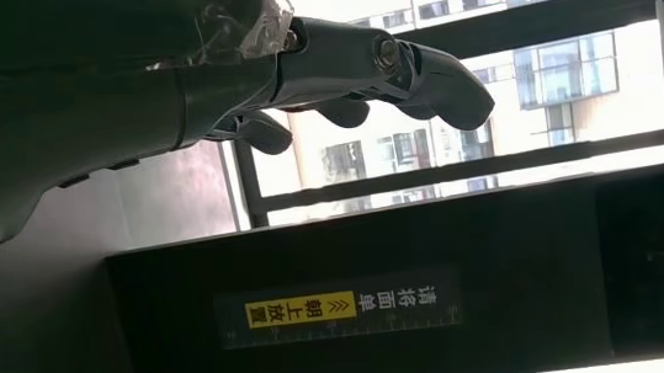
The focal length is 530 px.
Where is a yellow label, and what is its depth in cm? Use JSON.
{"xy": [332, 305], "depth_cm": 38.9}
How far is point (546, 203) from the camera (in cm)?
35.0
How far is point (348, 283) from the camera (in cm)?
38.4
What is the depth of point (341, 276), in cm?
38.4
